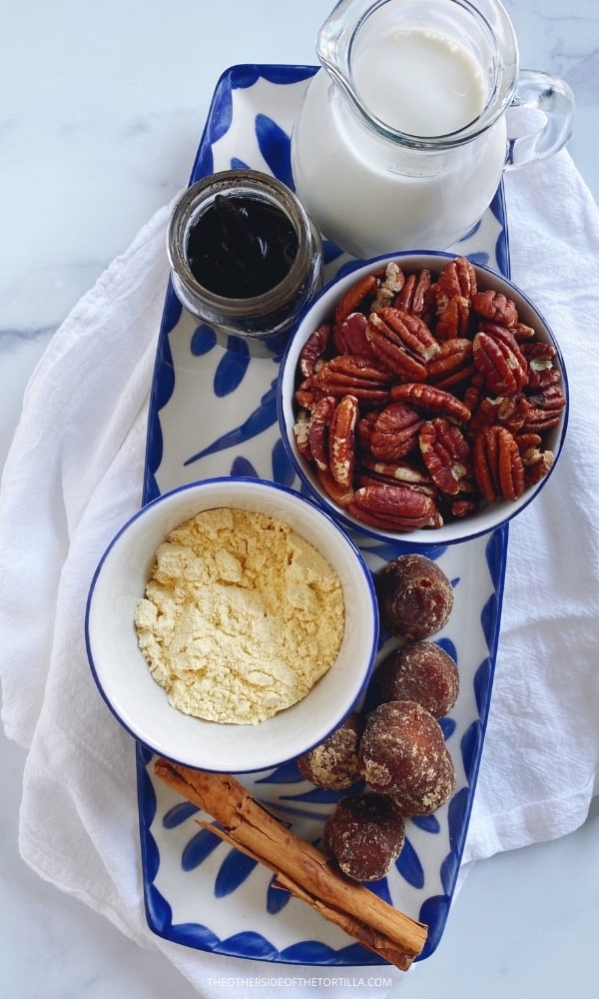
From the viewpoint of this photo, the small glass jar @ column 251, row 309 is 524 millimetres away.
Measured across, the bowl of pecans @ column 423, row 400 comes to 112 millimetres.
For the white ceramic bowl @ column 292, row 380, the width is 113 millimetres.
